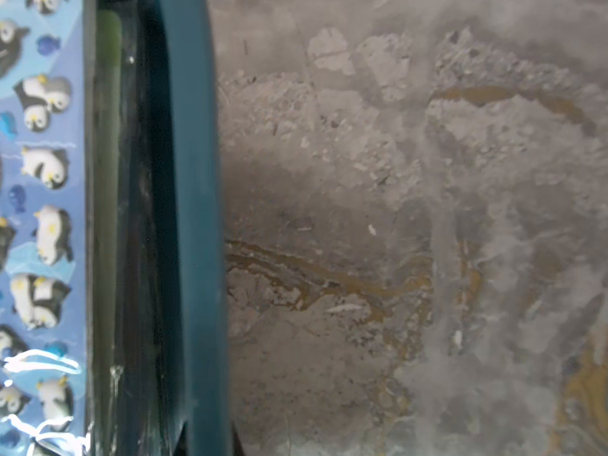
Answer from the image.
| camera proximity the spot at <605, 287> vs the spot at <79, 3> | The spot at <79, 3>. |
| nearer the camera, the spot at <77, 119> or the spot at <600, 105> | The spot at <77, 119>. |
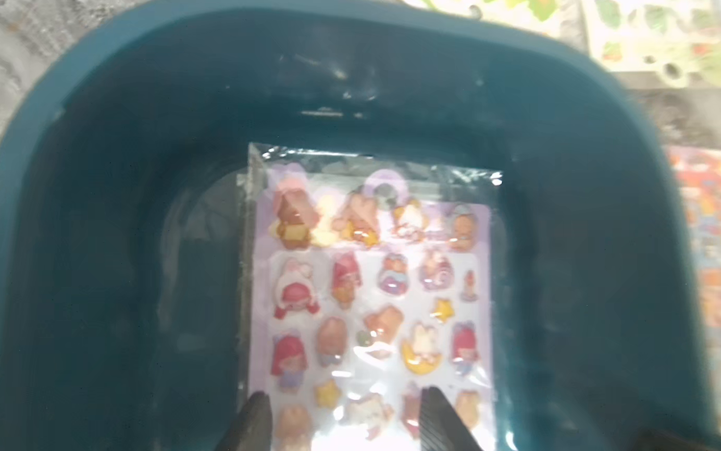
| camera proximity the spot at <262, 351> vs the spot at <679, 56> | The spot at <262, 351>. |
